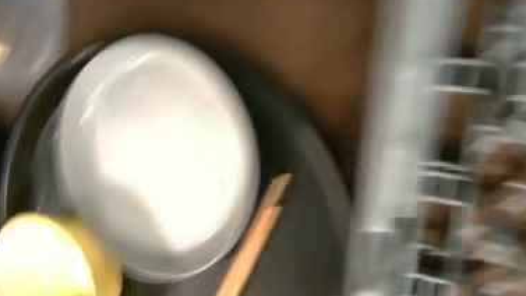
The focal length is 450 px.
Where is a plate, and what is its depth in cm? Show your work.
Pixel: (159, 154)
Edge pixels: (82, 68), (236, 240)
Span in pixels = sqrt((236 - 82)**2 + (240 - 68)**2) = 231 px
Actual span ~ 18.9 cm
Depth = focal length * actual span / span in pixels = 450 * 18.9 / 231 = 36.8 cm
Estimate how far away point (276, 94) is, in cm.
31.8
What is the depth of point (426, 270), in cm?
29.5
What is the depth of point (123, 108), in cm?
37.8
